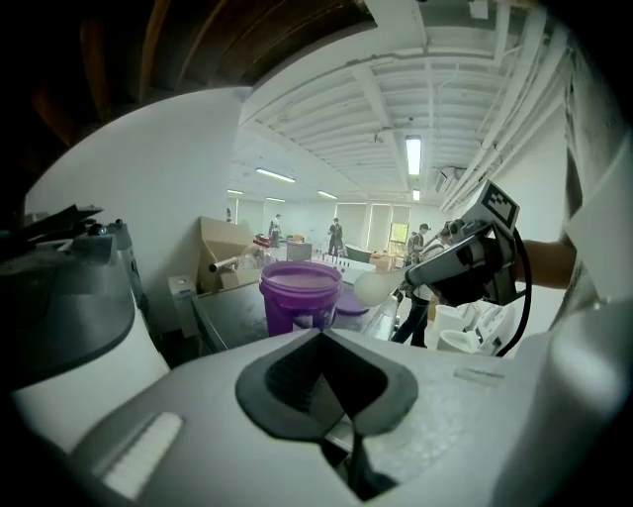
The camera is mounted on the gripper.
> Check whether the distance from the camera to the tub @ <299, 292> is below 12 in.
Yes.
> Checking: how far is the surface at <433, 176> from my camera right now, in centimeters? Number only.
252.5
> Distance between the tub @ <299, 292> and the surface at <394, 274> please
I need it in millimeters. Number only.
139
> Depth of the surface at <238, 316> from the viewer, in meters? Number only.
0.371
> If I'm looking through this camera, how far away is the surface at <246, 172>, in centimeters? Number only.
352.6
